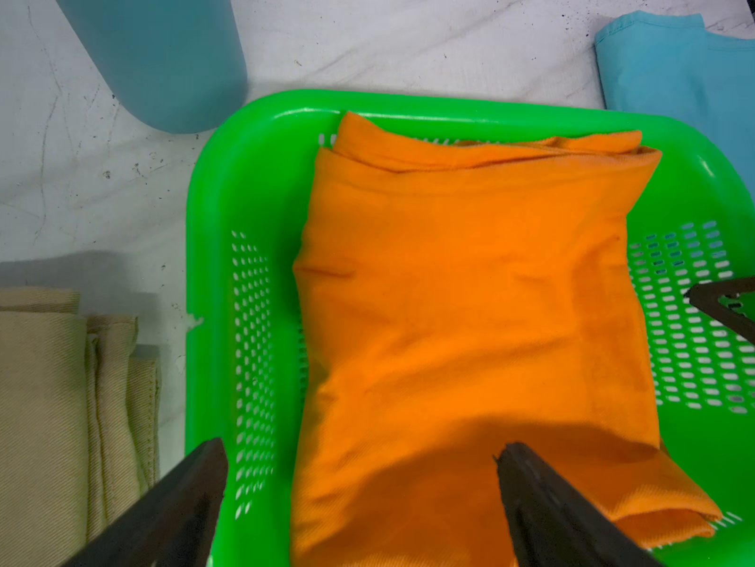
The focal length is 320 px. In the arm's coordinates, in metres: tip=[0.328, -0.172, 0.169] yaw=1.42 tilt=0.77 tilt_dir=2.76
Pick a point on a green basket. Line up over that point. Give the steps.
Green basket: at (741, 416)
Where the gripper would land: (335, 420)
Error right in the picture: about 0.282 m
Error up in the picture: about -0.004 m
Picture right, in the arm's axes = (cos(yaw), sin(yaw)) = (cos(1.42), sin(1.42)) = (0.150, 0.989)
Picture up, in the arm's axes = (-sin(yaw), cos(yaw)) = (-0.989, 0.150)
Move = error right * picture right + error up * picture up = 0.282 * (0.150, 0.989) + (-0.004) * (-0.989, 0.150) = (0.046, 0.278) m
Goal = tip + move = (0.328, -0.172) + (0.046, 0.278) = (0.374, 0.106) m
Length of the move = sqrt(0.046^2 + 0.278^2) = 0.282 m
Lined up before the move (within 0.02 m)? 0.282 >= 0.02, so no
